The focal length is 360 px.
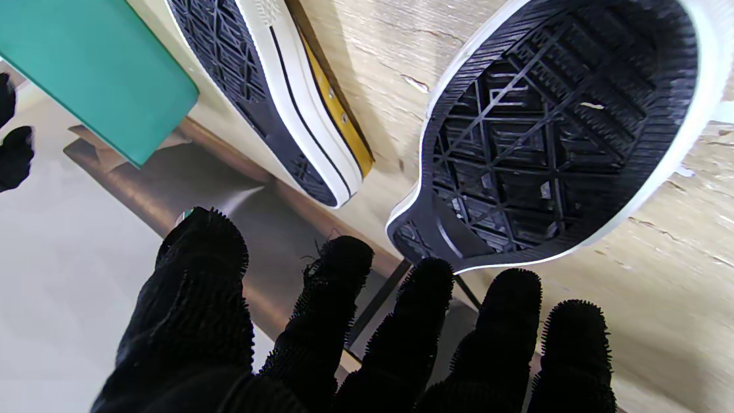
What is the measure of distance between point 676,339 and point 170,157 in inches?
30.86

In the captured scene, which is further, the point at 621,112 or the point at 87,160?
the point at 87,160

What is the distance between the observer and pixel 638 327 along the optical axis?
27.5 centimetres

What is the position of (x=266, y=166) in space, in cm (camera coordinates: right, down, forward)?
(-18.7, -7.5, 65.9)

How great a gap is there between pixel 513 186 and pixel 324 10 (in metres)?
0.155

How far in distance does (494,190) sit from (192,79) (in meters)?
0.505

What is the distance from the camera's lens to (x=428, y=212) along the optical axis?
0.690 ft

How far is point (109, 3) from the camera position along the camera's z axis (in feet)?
1.318

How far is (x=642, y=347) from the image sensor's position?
0.293m

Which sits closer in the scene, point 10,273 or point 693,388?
point 693,388

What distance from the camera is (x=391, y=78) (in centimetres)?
22.8

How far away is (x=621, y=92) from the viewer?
10.3cm

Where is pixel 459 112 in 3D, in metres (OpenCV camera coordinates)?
(0.036, -0.037, 0.144)

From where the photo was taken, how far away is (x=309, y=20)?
0.233 m

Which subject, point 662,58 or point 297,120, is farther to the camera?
point 297,120

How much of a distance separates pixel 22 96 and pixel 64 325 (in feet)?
1.480

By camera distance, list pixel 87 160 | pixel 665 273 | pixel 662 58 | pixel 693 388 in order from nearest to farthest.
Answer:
1. pixel 662 58
2. pixel 665 273
3. pixel 693 388
4. pixel 87 160

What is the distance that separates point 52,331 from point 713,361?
827 mm

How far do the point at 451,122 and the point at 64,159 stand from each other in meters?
0.847

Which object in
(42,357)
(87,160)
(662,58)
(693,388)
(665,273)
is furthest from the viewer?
(87,160)

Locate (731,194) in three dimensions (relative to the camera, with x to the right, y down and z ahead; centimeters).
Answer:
(14.6, -0.5, 14.9)

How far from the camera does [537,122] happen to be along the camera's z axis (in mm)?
123

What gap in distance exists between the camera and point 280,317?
0.560m
